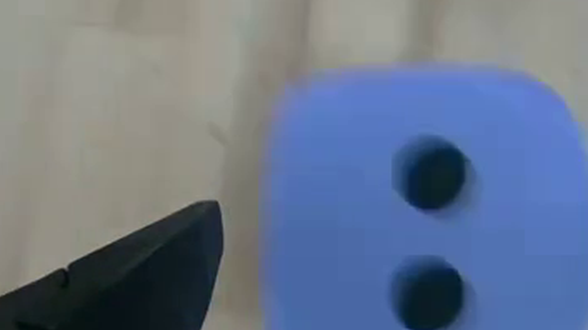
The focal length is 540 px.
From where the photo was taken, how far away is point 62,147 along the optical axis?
8.51 inches

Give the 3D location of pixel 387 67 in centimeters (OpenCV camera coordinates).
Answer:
(3.6, -3.7, 20.2)

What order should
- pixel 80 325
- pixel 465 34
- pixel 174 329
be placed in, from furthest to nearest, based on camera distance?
pixel 465 34 → pixel 174 329 → pixel 80 325

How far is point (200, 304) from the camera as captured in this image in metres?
0.10

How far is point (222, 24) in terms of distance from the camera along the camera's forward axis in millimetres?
211

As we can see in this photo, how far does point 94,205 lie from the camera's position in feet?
0.70

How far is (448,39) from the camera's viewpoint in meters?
0.20

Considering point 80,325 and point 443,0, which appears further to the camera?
point 443,0

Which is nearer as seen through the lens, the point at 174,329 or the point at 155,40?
the point at 174,329

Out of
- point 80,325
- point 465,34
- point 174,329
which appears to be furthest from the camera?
point 465,34

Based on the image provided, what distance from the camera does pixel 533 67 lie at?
19.4 cm

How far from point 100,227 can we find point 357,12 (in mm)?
126

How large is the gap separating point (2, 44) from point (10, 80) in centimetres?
1.5

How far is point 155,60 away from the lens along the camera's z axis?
214mm

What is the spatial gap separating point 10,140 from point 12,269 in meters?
0.05

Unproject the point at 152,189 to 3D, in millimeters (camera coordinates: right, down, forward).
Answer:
(-52, 9, 211)

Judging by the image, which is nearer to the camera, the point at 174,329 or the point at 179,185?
the point at 174,329

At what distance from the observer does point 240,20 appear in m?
0.21

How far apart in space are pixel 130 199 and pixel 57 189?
2.8 cm

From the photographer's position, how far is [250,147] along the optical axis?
0.679 ft

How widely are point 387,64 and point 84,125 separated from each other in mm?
117

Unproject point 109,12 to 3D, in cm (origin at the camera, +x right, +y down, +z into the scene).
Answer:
(-7.1, -5.9, 21.7)

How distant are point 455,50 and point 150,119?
0.12 m
